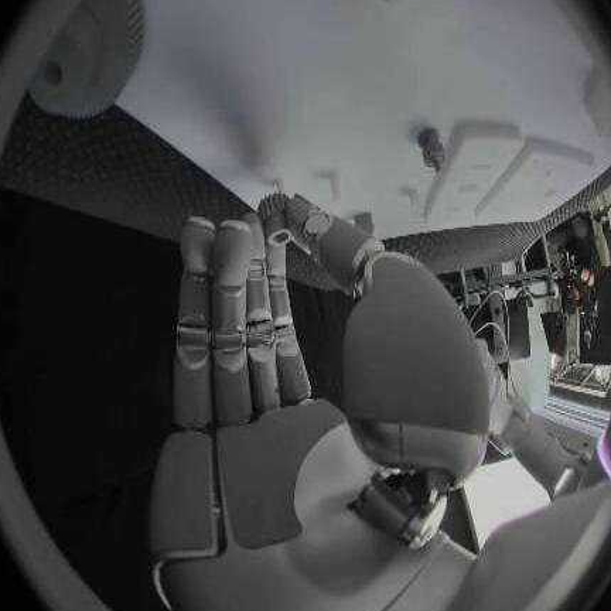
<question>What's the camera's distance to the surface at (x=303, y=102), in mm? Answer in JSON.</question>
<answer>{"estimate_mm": 72}</answer>
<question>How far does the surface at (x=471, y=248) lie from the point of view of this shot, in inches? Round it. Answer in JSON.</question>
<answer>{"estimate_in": 11}</answer>
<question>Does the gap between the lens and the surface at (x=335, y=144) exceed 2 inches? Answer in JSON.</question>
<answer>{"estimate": true}</answer>
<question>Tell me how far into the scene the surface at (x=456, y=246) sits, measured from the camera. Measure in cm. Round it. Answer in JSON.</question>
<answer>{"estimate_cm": 29}</answer>
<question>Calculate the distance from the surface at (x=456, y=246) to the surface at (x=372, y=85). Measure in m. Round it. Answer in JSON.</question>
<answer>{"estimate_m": 0.34}</answer>
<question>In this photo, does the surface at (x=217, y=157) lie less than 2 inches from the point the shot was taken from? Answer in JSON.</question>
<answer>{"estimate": false}</answer>
